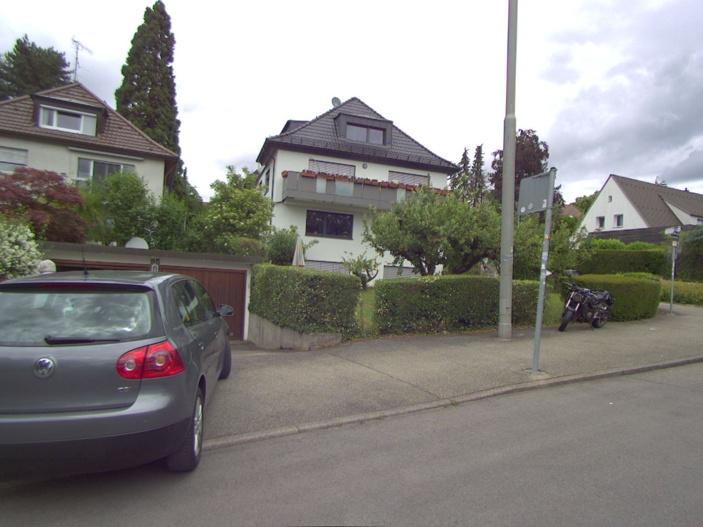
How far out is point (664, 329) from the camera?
10631mm

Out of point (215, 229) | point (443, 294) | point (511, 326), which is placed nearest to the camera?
point (443, 294)

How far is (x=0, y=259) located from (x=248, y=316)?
5976mm

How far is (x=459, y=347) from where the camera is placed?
7679 millimetres

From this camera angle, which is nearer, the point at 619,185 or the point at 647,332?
the point at 647,332

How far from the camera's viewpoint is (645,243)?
3779cm

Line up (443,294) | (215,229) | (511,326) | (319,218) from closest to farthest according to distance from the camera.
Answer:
(443,294)
(511,326)
(215,229)
(319,218)

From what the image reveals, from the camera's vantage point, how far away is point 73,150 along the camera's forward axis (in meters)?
22.2

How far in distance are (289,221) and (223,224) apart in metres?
7.11

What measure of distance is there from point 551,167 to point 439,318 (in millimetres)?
4267

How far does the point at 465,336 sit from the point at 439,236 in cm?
391

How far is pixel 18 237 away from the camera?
9.05 meters

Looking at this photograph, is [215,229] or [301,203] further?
[301,203]

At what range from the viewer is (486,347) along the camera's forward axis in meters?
7.83

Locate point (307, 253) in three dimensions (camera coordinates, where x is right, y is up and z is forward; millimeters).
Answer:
(-2493, 544, 24331)

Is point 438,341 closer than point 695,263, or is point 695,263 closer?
point 438,341

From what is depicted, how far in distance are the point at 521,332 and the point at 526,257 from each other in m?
4.85

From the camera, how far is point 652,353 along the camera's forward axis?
779 centimetres

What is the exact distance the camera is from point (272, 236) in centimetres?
2088

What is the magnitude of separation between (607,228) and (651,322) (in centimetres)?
3643

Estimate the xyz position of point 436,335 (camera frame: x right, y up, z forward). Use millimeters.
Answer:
(1720, -1418, 8872)

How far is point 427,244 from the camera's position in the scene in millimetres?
13347

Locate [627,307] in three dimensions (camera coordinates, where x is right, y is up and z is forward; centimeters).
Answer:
(814, -126, 1307)
